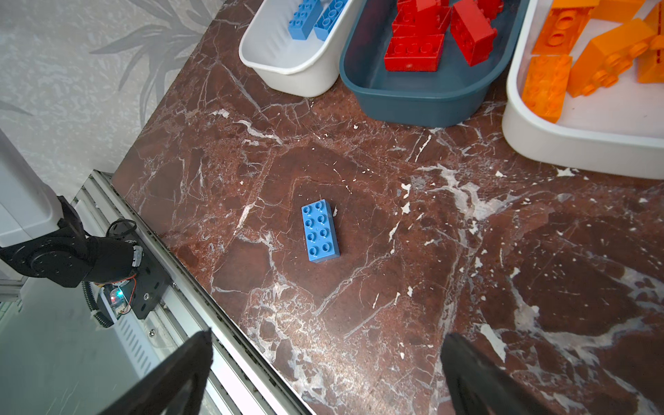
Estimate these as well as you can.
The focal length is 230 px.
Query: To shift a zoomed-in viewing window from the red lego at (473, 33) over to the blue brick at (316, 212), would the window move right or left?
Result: left
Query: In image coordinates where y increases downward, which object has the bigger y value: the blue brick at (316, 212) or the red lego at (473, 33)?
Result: the blue brick
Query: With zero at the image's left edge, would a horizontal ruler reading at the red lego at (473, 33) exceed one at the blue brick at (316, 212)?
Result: yes
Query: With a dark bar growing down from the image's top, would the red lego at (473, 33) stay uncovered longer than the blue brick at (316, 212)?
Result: no
